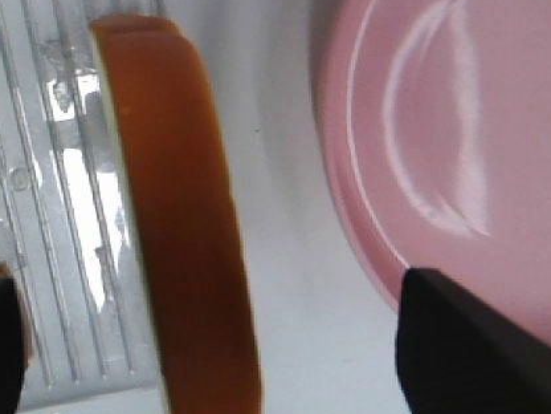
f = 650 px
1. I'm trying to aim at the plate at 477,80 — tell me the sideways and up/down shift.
Right: 4.2 inches, up: 0.3 inches.
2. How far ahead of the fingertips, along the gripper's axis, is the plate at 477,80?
5.6 inches.
